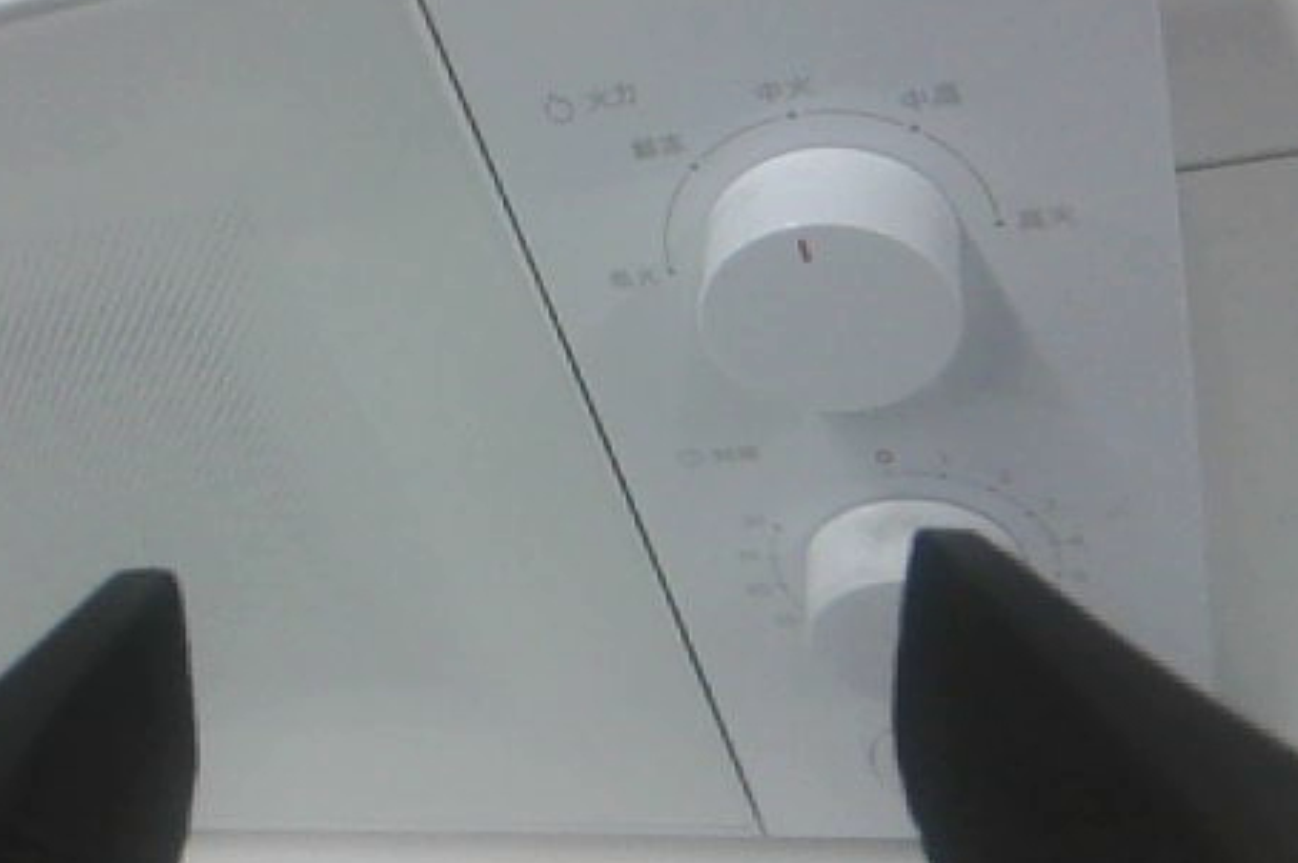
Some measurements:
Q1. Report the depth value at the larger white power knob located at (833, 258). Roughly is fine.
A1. 194 millimetres

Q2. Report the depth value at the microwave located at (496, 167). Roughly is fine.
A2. 211 millimetres

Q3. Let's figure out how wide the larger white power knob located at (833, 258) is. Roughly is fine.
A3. 35 millimetres

